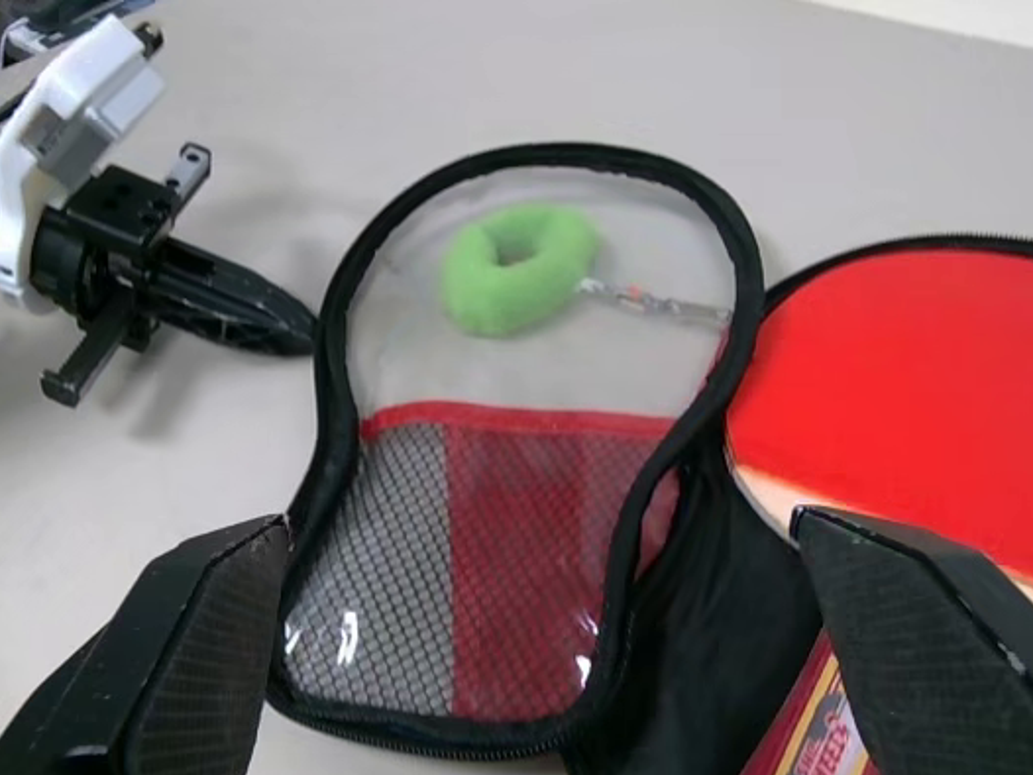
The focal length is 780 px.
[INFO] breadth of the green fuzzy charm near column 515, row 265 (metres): 0.076
